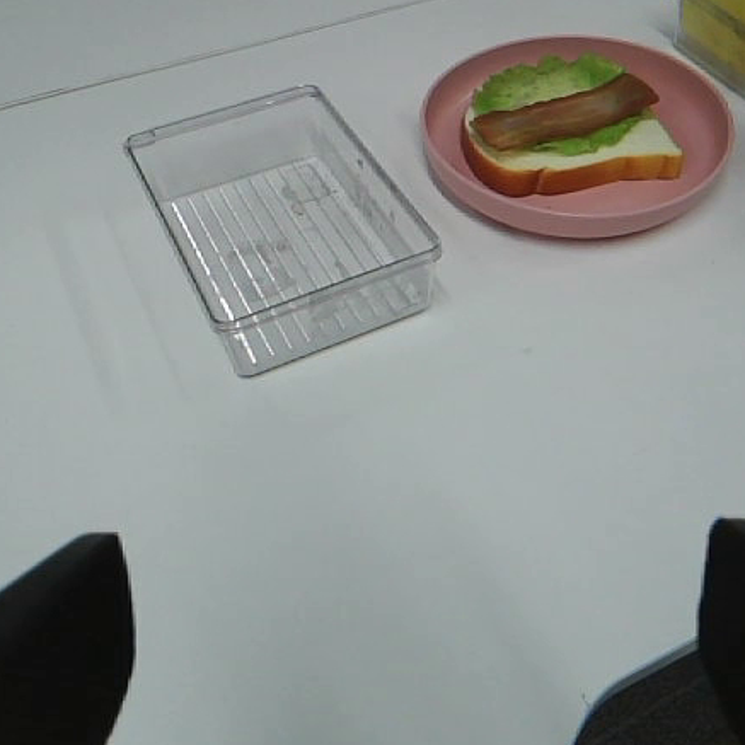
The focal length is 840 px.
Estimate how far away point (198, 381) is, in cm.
46.7
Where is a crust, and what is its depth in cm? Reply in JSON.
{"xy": [513, 183], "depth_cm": 55.3}
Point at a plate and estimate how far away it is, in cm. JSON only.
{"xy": [621, 208], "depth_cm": 54.8}
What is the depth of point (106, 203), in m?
0.570
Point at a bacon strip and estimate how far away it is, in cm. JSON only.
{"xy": [575, 115], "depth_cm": 56.8}
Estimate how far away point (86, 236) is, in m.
0.548
